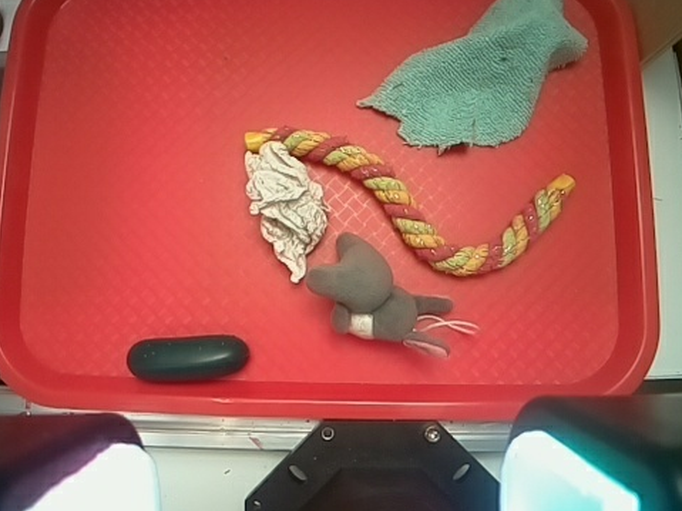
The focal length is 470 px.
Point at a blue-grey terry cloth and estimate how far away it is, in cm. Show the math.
Location: (491, 66)
Edges: (404, 140), (566, 21)
Size in pixels = √((566 − 404)² + (140 − 21)²) = 201 px
Physical size ≈ 11.9 cm
Distance = focal length × physical size ÷ size in pixels = 470 × 11.9 ÷ 201 = 27.8 cm
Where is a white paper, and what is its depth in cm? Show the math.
Location: (282, 208)
Edges: (260, 151), (311, 248)
Size in pixels = √((311 − 260)² + (248 − 151)²) = 110 px
Physical size ≈ 6.3 cm
Distance = focal length × physical size ÷ size in pixels = 470 × 6.3 ÷ 110 = 26.9 cm
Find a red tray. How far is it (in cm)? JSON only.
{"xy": [93, 39], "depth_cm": 30.2}
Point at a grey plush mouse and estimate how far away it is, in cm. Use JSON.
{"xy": [372, 295], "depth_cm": 24.4}
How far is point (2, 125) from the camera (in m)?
0.29
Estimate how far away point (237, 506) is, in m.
0.27
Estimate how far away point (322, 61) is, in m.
0.29
